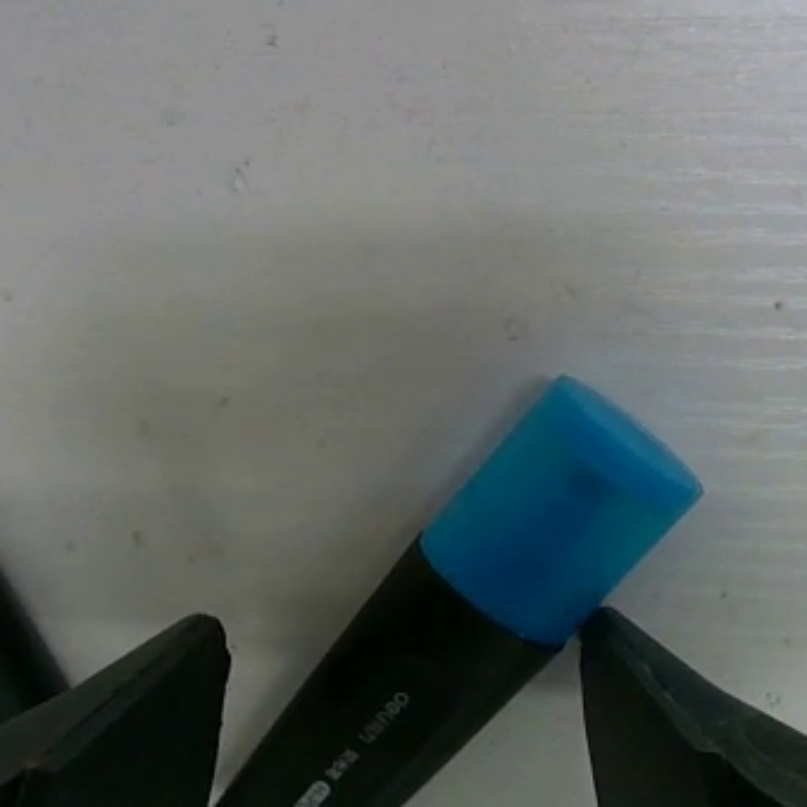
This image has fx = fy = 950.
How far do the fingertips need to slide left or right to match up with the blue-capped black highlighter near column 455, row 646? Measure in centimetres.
0.8 centimetres right to line up with the blue-capped black highlighter near column 455, row 646.
